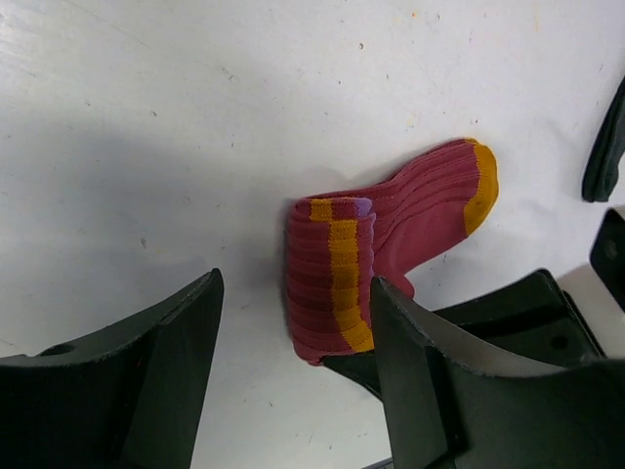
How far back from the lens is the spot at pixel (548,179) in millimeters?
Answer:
About 372 millimeters
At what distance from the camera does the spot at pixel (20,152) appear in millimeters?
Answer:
About 124 millimeters
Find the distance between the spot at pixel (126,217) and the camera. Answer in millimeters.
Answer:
About 149 millimeters
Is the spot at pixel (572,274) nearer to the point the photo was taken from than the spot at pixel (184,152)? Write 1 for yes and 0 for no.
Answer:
0
